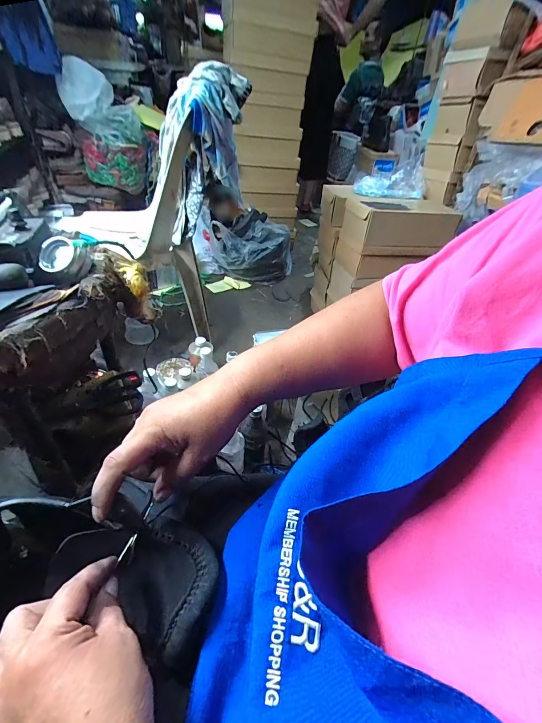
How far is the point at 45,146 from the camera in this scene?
1334 millimetres

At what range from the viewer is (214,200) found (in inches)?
61.75

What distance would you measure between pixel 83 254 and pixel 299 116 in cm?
154.2

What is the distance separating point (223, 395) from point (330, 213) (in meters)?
1.05

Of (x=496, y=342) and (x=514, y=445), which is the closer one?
(x=514, y=445)

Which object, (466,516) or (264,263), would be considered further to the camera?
(264,263)

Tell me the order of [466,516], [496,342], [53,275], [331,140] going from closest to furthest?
[466,516], [496,342], [53,275], [331,140]

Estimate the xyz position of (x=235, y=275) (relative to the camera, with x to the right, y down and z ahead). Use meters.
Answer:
(-0.168, -0.407, 1.563)

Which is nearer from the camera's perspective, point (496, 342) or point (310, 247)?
point (496, 342)

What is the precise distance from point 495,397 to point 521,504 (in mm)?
44

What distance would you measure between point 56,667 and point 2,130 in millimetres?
1489

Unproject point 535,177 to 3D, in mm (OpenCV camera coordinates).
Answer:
(510, -353, 633)

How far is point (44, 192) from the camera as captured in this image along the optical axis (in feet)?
4.26

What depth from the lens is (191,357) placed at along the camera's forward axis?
100.2 cm

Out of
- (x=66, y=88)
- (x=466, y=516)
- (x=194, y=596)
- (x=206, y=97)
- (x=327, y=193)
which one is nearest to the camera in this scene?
(x=466, y=516)

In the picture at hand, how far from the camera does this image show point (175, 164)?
81.0 centimetres

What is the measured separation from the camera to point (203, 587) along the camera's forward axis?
0.25 meters

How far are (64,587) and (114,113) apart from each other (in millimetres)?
1675

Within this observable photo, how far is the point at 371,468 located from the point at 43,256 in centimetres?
44.9

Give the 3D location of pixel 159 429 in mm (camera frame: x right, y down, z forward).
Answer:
(-90, 55, 265)

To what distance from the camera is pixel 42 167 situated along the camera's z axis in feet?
4.49

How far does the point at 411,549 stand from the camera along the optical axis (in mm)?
156

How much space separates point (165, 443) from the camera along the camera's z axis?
0.879ft
